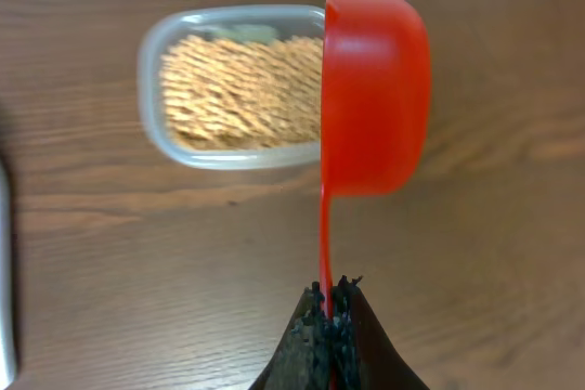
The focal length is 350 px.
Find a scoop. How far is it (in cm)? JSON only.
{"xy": [375, 72], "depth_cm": 8.9}
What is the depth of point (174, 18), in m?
0.256
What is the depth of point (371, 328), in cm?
6.9
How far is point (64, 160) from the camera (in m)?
0.303
